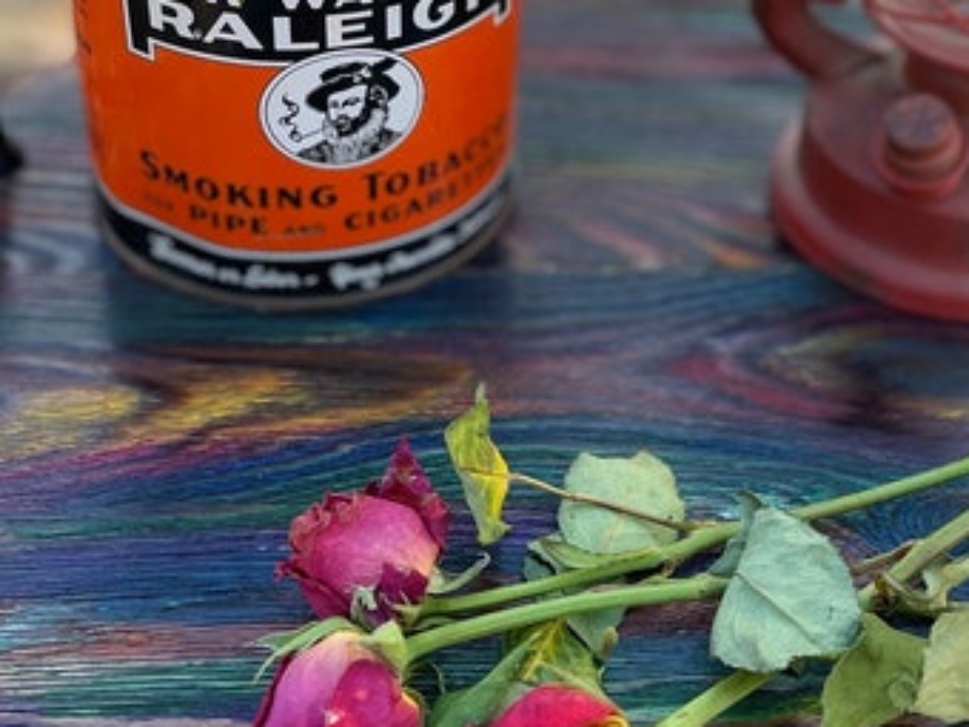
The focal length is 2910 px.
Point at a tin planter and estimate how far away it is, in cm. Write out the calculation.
Location: (300, 95)
Edges: (84, 89), (511, 106)
Span in pixels = √((511 - 84)² + (106 - 89)²) = 427 px
Actual span ≈ 11.3 cm
Depth = focal length · actual span / span in pixels = 2910 · 11.3 / 427 = 77.0 cm
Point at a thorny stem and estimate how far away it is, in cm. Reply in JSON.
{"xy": [847, 506], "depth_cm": 73.6}
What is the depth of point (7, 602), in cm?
71.5
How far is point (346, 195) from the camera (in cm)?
78.8
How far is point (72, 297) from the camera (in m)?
0.812
